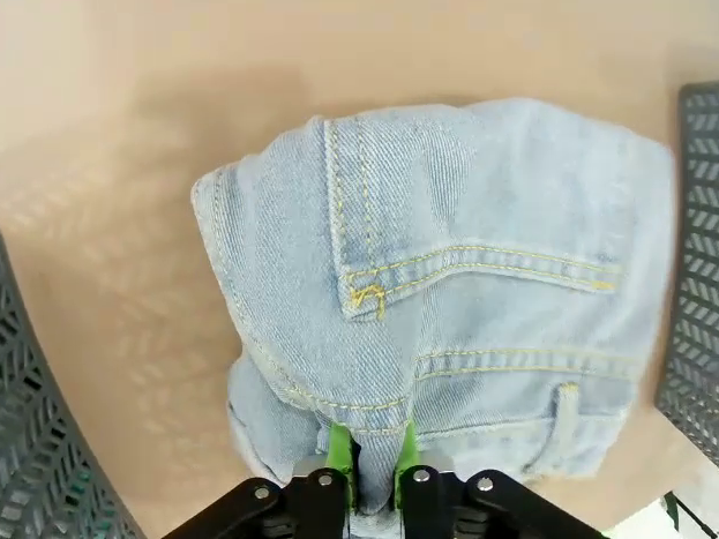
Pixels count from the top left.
Checking: how far is pixel (x=191, y=450) from my camera right now? Tell me briefly.
It's about 228 mm away.
Quick check: how far is pixel (x=118, y=233) from pixel (x=182, y=384)? Tell me briefly.
Approximately 91 mm.
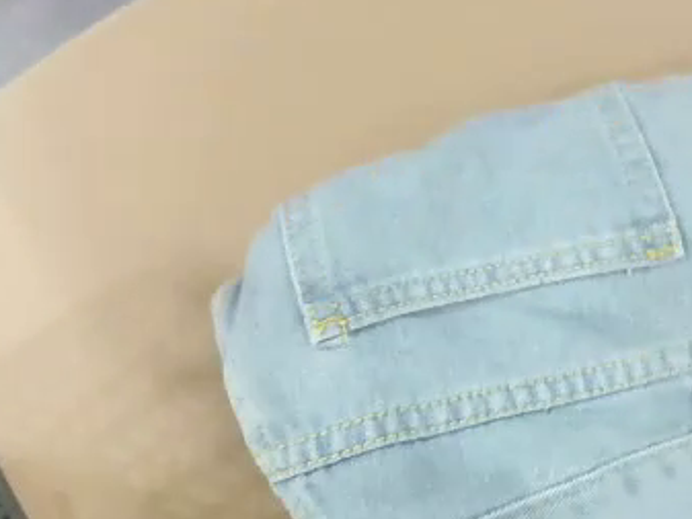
Checking: how far is the denim bottoms at (x=522, y=364) from my camera right now? Tell me briefly.
It's about 221 mm away.
Quick check: how far is the denim bottoms at (x=522, y=364) from pixel (x=101, y=269)? Tell me briefly.
Approximately 195 mm.
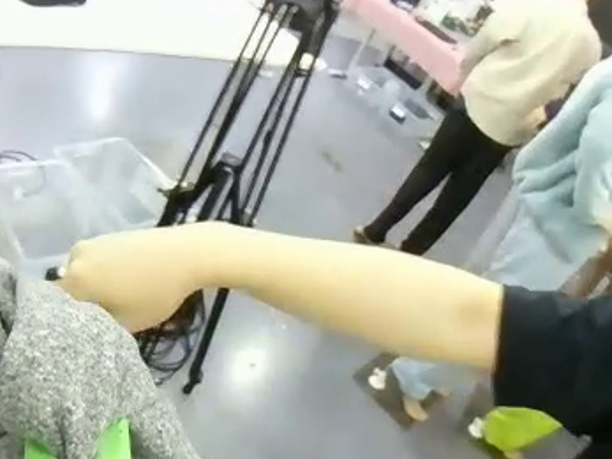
Checking: how far is pixel (x=394, y=452) from my camera right now? Tell me briefly.
It's about 2041 mm away.
Quick check: how far is pixel (x=62, y=378) from pixel (x=572, y=413)? Tell me briefly.
Approximately 474 mm.
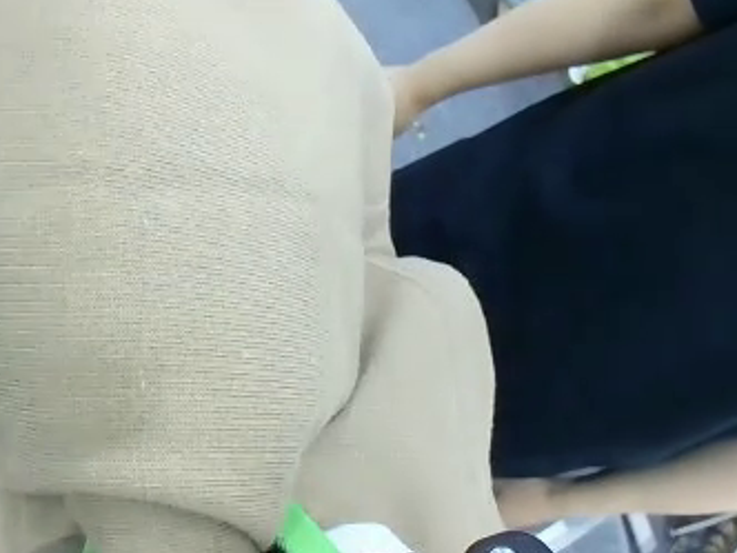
Checking: how far is pixel (x=589, y=352) from my camera right now? Tell me briefly.
It's about 552 mm away.
Quick check: how far is pixel (x=562, y=263) from pixel (x=589, y=352)? Tell me briefly.
Approximately 66 mm.
